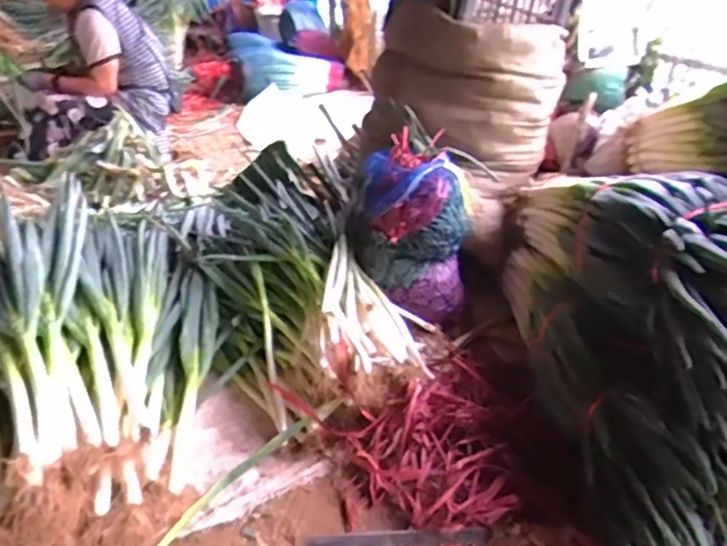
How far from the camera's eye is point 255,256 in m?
1.453

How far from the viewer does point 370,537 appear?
997mm

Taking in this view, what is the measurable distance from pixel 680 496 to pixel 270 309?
90.2cm

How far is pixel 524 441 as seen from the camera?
1104 millimetres

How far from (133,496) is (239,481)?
203mm

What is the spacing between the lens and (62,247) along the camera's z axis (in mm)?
1385

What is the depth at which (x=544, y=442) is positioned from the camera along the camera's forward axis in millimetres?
1087

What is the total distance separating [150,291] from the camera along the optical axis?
1.339 meters

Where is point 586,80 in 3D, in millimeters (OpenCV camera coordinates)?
(620, -533, 1559)

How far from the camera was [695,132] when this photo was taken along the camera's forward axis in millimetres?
1203

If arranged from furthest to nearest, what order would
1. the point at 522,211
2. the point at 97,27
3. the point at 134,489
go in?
the point at 97,27 → the point at 522,211 → the point at 134,489

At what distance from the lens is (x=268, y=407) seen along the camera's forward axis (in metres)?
1.257

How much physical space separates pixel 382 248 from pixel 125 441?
2.294ft

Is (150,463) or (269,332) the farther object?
(269,332)

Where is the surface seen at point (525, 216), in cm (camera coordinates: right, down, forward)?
(42.2, -14.8, 146.1)

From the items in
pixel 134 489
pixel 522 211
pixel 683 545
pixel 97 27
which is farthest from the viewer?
pixel 97 27

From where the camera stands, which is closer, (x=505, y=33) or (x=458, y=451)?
(x=458, y=451)

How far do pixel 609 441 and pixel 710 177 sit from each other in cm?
48.3

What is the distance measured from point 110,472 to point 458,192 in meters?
0.943

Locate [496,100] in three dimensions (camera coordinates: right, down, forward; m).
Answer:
(0.338, -0.437, 1.427)

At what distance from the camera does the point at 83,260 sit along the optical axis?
1.375m

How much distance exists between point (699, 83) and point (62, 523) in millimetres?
1782

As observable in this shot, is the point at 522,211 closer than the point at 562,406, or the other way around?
the point at 562,406
